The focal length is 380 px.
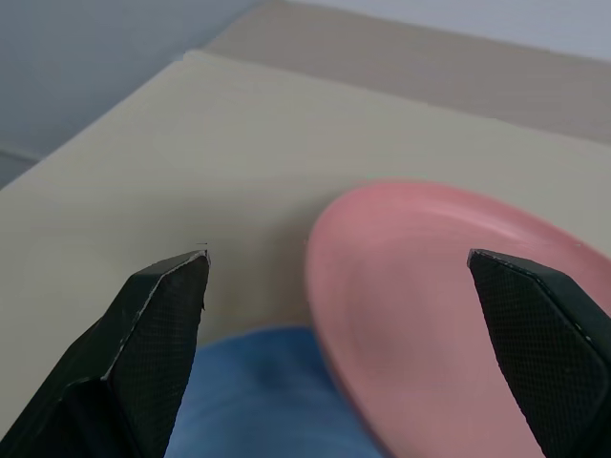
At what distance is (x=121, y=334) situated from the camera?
61mm

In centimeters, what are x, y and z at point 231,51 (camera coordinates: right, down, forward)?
(-7.6, -18.8, 38.9)

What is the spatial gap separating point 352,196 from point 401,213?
1.56 inches

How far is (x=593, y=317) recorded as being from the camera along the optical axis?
64 mm

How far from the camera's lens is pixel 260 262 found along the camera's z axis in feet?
0.637

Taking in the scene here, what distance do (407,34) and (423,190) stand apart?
13.64 inches

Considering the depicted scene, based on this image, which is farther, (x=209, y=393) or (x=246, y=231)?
(x=246, y=231)

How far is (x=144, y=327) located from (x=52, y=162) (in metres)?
0.229

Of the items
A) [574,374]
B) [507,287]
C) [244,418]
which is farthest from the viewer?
[244,418]

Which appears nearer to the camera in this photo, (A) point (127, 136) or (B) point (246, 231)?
(B) point (246, 231)

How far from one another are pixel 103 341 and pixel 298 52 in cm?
40.6

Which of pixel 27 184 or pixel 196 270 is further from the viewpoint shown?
pixel 27 184

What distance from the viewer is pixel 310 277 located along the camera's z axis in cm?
17.0

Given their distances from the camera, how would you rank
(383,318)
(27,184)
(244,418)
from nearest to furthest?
(244,418) < (383,318) < (27,184)

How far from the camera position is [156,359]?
68 millimetres

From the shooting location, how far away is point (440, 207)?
0.782ft

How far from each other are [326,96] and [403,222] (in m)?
0.168

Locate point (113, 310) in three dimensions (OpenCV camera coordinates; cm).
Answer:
(-3.4, 1.4, 6.7)

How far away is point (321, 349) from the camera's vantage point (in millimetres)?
150

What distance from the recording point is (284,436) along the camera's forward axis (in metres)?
0.138

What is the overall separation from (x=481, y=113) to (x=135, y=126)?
30.7cm

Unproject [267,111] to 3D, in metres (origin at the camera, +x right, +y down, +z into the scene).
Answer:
(-0.031, -0.100, 0.313)

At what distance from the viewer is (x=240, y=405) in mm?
141
